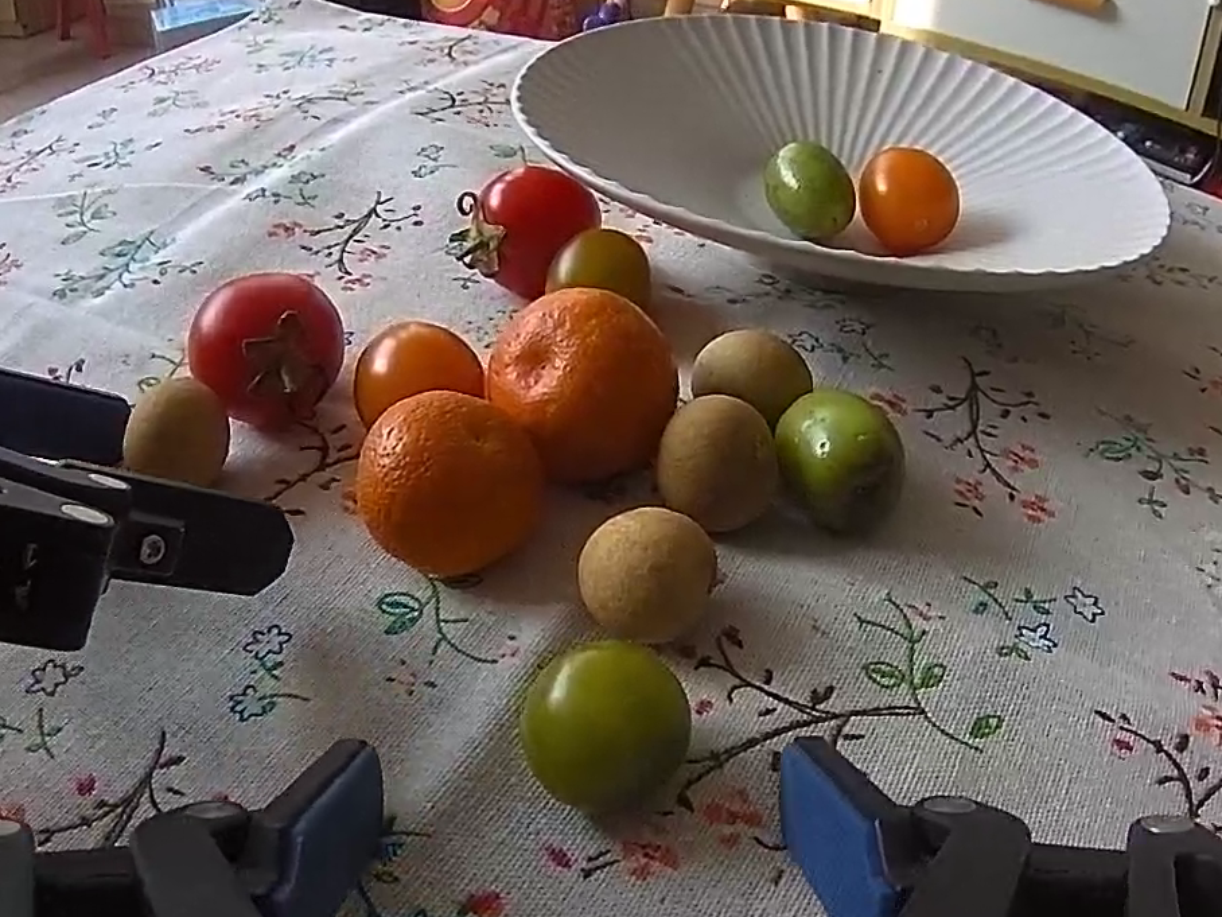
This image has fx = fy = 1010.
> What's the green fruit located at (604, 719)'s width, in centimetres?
2.7 centimetres.
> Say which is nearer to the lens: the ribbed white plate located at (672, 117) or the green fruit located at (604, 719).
The green fruit.
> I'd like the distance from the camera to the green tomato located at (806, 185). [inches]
10.9 inches.
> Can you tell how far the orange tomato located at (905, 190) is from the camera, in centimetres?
27.5 centimetres.
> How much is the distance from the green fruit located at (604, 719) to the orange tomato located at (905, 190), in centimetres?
20.3 centimetres.
